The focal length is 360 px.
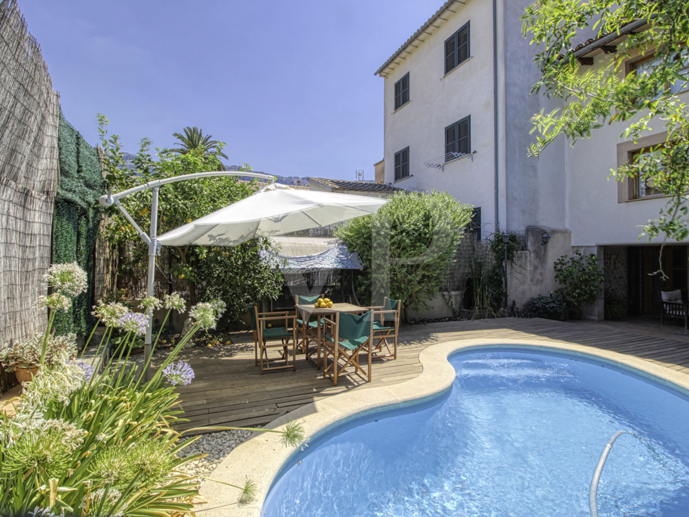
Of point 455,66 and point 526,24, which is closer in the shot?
point 526,24

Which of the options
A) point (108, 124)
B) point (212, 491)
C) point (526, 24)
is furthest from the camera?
point (108, 124)

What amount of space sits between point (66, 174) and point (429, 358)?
24.9ft

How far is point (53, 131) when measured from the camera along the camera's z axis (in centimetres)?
611

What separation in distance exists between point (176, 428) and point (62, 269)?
8.44 ft

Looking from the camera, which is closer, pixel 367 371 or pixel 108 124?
pixel 367 371

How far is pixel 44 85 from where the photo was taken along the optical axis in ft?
19.0

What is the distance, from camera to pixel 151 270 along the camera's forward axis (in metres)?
4.99

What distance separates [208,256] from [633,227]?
41.9 ft

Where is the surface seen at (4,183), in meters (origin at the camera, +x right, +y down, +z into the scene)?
(-4.45, -0.99, 4.85)

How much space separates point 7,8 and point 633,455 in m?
9.80

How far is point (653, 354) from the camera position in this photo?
25.8 feet

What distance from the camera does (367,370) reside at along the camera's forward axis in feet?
21.5

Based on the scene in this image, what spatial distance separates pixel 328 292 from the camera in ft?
37.8

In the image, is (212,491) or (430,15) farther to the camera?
(430,15)

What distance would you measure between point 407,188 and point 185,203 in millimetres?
12018

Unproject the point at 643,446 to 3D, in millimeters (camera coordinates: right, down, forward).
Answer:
(4031, 2526, 4811)

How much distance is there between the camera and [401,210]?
34.0ft

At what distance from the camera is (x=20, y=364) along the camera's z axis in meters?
4.86

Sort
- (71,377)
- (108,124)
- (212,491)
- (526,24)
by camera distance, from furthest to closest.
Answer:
(108,124) → (212,491) → (526,24) → (71,377)

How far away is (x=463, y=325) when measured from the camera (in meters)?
11.0

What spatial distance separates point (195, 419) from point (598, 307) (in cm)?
1340

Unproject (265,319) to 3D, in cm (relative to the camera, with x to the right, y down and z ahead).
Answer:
(-141, 109, 650)
